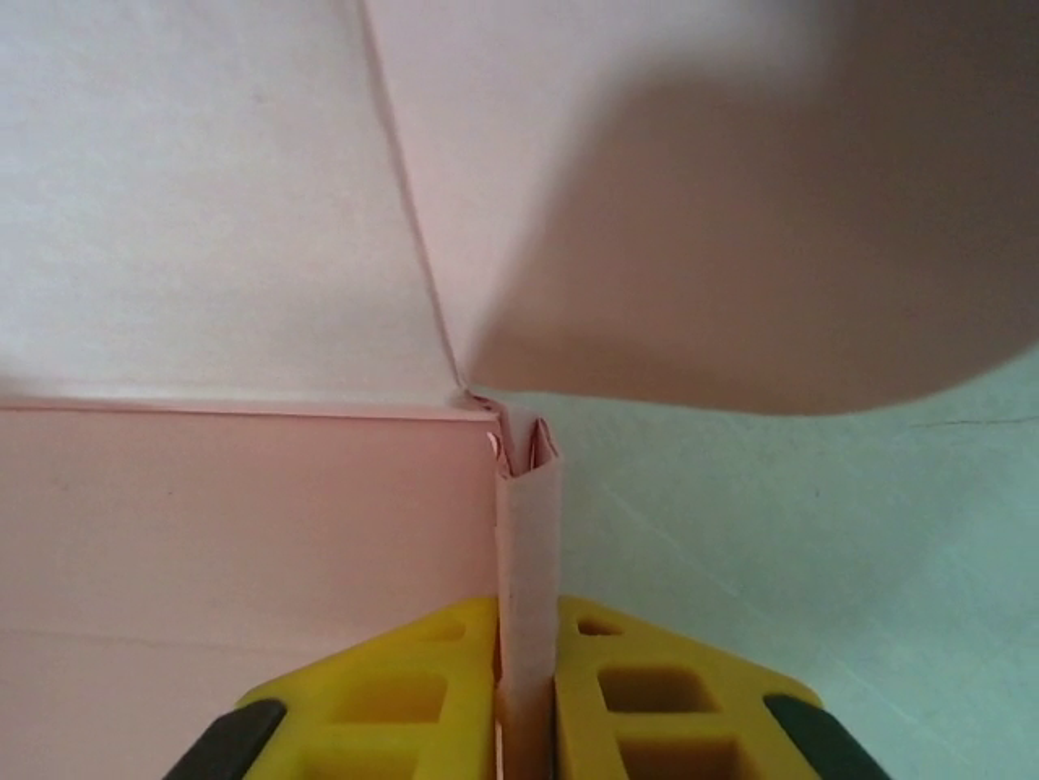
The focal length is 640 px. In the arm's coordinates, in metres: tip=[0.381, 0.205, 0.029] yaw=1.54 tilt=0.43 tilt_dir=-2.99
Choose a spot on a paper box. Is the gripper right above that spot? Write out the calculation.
Paper box: pixel (245, 538)
Spot straight below the gripper: (522, 632)
Gap right in the image ≈ -0.050 m
Gap up in the image ≈ 0.009 m
Image right, in the arm's axes = (cos(yaw), sin(yaw)) = (cos(1.54), sin(1.54)) = (0.031, 1.000)
Image up, in the arm's axes = (-sin(yaw), cos(yaw)) = (-1.000, 0.031)
Move = gap right × image right + gap up × image up = -0.050 × (0.031, 1.000) + 0.009 × (-1.000, 0.031) = (-0.011, -0.050) m
Goal = tip + move = (0.381, 0.205) + (-0.011, -0.050) = (0.370, 0.155) m
Distance to move = √((-0.011)² + (-0.050)²) = 0.051 m
Lined up (within 0.02 m)? 0.051 ≥ 0.02, so no
